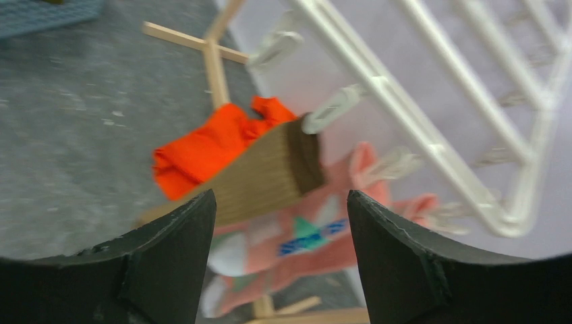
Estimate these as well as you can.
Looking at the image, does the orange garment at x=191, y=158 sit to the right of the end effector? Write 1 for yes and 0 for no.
0
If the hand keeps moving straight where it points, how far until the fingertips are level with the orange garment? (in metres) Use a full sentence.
In the gripper's forward direction, the gap from the tips to the orange garment measures 0.251 metres.
